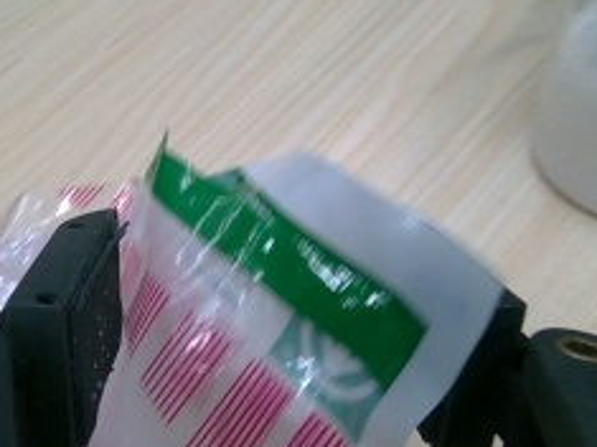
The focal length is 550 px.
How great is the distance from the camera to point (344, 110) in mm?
248

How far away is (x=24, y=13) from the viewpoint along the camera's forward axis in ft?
1.200

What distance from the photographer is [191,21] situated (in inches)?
12.37

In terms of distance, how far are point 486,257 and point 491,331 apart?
118mm

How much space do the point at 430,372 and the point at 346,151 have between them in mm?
160

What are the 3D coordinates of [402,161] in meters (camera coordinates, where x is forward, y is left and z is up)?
(0.225, -0.039, 0.024)

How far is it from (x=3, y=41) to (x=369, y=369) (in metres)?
0.364

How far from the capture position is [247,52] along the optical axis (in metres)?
0.287

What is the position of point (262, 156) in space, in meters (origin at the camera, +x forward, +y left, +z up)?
(0.240, 0.016, 0.029)

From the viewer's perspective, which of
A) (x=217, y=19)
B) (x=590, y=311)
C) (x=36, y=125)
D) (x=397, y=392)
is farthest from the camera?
(x=217, y=19)

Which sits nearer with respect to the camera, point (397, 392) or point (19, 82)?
point (397, 392)

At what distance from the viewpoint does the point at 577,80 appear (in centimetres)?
17.1

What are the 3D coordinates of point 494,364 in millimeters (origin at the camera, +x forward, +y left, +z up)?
(83, -27, -20)

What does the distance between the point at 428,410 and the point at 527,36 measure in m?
0.216

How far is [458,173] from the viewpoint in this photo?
0.712 ft

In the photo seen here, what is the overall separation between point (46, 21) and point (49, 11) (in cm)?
1.2

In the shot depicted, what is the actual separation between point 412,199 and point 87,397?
0.523ft

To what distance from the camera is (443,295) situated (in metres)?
0.082

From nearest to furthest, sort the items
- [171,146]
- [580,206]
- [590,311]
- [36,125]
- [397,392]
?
[397,392]
[590,311]
[580,206]
[171,146]
[36,125]

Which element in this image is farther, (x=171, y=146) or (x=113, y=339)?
(x=171, y=146)

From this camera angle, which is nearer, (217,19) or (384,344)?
(384,344)

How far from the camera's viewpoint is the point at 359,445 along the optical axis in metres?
0.084

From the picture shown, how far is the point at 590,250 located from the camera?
19.1 cm
